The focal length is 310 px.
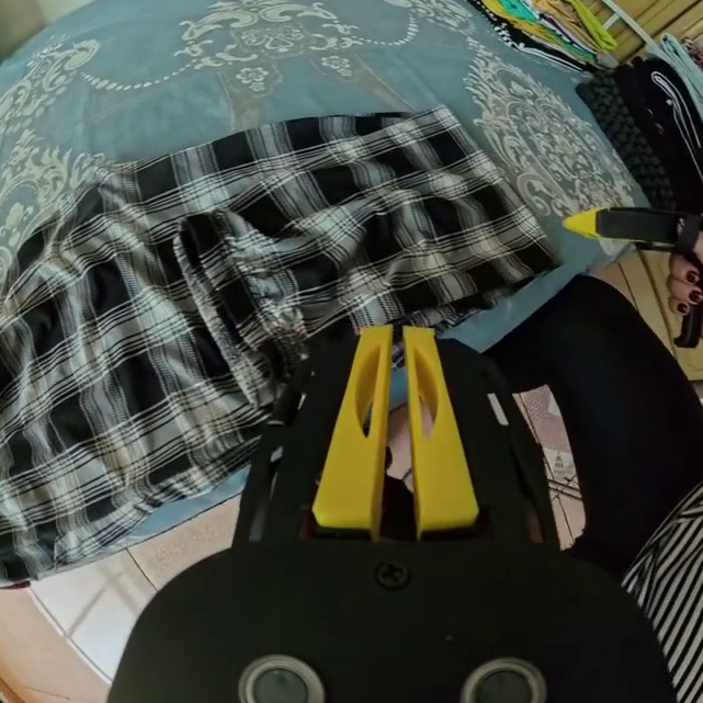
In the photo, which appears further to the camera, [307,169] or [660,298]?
[660,298]

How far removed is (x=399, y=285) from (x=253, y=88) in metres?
0.443

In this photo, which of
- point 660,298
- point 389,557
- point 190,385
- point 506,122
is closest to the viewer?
point 389,557

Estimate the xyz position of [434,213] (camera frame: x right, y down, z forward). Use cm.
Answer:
(11.6, -19.8, 40.3)

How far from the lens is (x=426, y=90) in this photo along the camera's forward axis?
0.470 m

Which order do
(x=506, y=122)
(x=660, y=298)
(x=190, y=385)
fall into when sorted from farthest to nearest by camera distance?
(x=660, y=298)
(x=506, y=122)
(x=190, y=385)

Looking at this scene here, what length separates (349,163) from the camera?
386 millimetres

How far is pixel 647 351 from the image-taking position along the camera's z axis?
382 millimetres

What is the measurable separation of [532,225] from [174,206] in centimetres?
54.9

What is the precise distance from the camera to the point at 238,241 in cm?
33.2

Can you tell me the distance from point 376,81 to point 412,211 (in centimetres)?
32.8

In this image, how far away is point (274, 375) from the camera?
32.0 centimetres

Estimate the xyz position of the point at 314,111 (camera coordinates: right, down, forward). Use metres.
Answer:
(-0.074, -0.392, 0.416)

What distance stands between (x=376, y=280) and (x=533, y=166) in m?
0.483

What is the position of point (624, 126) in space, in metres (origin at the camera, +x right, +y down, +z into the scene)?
(0.835, -0.719, 0.551)

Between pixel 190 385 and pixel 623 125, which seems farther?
pixel 623 125

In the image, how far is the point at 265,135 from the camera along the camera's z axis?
375 mm

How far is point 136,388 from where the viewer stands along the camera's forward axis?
28.9 centimetres

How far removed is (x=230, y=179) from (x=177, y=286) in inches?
6.41

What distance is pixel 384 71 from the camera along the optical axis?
0.458 meters

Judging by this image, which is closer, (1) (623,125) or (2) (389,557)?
(2) (389,557)

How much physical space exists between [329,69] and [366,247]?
1.361 feet

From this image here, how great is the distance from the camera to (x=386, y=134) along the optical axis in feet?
1.343
